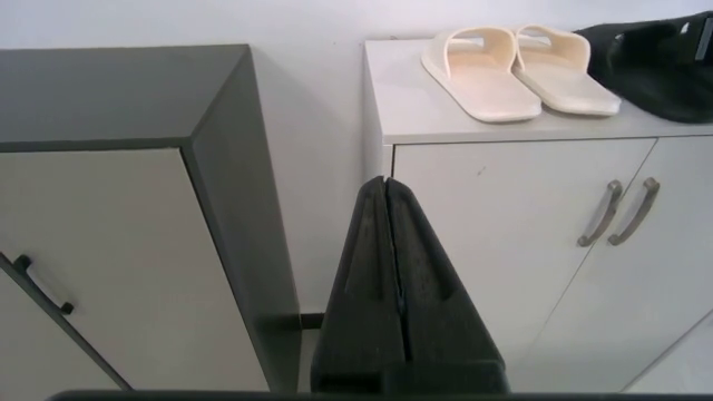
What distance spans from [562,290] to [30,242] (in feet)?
2.080

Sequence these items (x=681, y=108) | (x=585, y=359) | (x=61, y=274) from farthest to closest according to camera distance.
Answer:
1. (x=585, y=359)
2. (x=61, y=274)
3. (x=681, y=108)

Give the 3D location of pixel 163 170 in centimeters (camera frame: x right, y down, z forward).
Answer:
(-18.8, -3.4, 34.9)

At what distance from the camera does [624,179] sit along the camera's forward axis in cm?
34.7

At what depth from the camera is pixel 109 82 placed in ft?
1.392

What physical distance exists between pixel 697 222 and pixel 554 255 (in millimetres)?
152

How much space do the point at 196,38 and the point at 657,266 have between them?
2.243ft

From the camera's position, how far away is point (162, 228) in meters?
0.393

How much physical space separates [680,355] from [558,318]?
232 mm

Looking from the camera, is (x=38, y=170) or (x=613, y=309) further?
(x=613, y=309)

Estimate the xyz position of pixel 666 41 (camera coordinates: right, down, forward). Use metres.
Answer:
(0.327, -0.174, 0.377)

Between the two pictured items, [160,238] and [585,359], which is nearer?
[160,238]

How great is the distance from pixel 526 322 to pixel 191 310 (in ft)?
1.521

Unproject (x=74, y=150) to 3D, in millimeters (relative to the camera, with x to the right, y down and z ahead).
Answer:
(-264, -52, 333)

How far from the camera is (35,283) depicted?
1.431 ft

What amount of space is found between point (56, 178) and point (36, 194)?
0.033 meters

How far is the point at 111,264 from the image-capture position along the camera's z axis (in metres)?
0.424

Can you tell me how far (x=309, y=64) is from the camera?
1.793 ft

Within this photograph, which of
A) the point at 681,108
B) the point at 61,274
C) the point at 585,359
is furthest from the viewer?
the point at 585,359

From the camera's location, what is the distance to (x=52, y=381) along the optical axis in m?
0.585

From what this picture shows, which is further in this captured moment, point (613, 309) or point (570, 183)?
point (613, 309)

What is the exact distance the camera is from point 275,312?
0.671 m

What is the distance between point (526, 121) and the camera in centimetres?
31.9
